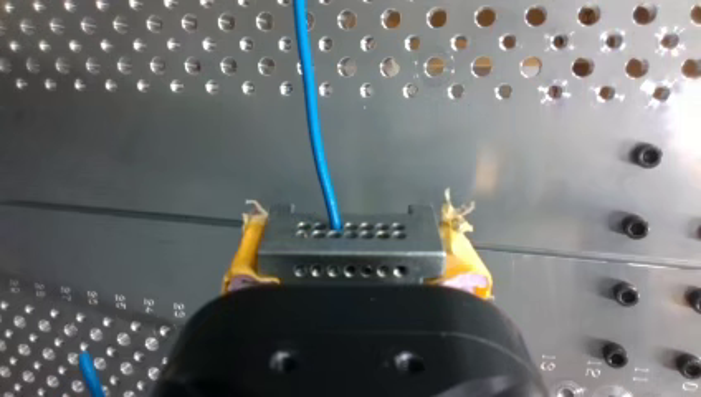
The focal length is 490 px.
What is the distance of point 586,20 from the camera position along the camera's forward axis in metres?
0.201

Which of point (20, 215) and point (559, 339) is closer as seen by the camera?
point (559, 339)

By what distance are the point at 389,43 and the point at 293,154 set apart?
0.230ft

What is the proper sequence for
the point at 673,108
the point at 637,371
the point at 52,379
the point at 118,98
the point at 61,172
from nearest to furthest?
the point at 673,108 → the point at 637,371 → the point at 118,98 → the point at 61,172 → the point at 52,379

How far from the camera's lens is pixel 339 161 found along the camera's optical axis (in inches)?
9.48

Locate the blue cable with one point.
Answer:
[319,141]

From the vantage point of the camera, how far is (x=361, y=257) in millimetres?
113

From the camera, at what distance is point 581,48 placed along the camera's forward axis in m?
0.202

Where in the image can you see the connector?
(348,248)

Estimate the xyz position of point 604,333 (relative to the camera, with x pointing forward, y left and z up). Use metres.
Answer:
(0.226, -0.116, -0.059)

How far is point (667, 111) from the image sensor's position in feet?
0.653

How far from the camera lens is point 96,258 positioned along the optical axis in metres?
0.294

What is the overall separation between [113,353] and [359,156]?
205mm

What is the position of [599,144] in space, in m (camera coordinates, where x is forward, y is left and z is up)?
(0.209, -0.105, 0.025)

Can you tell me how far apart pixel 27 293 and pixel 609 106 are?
34.5 cm

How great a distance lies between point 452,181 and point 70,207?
0.222 m

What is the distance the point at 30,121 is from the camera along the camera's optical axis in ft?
0.939

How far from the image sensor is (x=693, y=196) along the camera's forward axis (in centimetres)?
20.3

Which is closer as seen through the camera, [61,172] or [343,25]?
[343,25]
